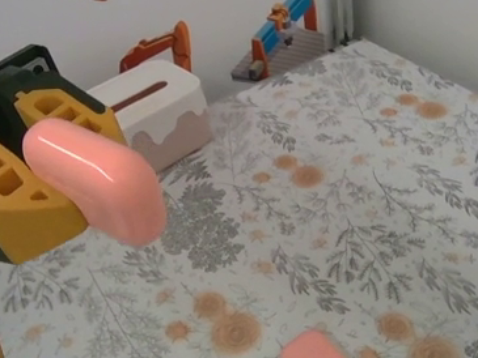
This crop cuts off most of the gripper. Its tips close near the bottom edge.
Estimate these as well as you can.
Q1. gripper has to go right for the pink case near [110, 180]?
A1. nope

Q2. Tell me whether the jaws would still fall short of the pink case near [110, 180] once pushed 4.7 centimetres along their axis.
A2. yep

